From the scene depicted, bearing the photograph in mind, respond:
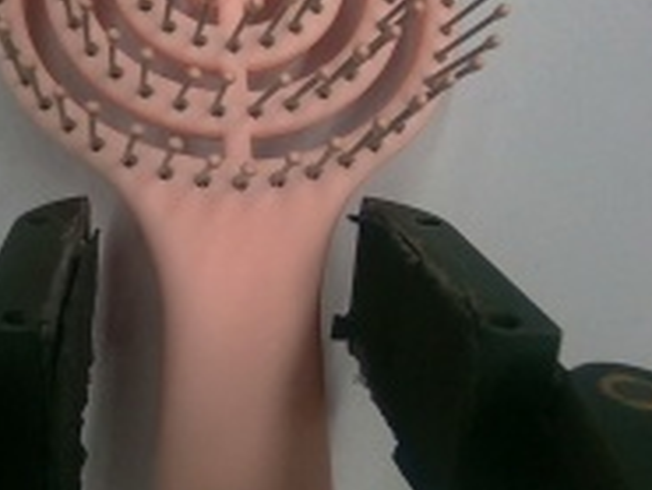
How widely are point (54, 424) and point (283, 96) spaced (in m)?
0.056

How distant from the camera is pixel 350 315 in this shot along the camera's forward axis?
101mm

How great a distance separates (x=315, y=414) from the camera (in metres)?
0.088

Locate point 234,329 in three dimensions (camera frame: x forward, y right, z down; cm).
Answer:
(8.9, -1.1, 1.0)

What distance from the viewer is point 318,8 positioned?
4.28 inches

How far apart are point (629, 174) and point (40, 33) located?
0.095m

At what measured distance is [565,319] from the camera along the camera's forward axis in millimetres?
130

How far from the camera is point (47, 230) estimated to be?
0.084 metres

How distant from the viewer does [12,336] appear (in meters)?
0.065

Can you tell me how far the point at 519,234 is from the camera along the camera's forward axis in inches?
5.11

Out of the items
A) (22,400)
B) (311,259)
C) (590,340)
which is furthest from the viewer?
(590,340)

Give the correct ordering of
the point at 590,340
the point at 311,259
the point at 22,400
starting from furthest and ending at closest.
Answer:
the point at 590,340, the point at 311,259, the point at 22,400

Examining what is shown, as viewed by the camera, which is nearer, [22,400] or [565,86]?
[22,400]

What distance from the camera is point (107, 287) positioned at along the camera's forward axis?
0.112 metres

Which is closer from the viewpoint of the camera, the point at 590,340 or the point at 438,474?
the point at 438,474

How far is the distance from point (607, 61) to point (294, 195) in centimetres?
6.7

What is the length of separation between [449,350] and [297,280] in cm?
2.1

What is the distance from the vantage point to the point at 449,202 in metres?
0.128

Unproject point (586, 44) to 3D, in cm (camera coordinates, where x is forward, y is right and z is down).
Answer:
(13.5, 4.1, -3.3)

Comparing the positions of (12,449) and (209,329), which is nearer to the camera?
(12,449)

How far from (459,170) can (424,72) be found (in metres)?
0.022

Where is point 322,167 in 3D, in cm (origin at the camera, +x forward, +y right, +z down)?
(9.7, -0.1, -1.0)

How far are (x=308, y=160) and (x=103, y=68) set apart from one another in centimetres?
3.1
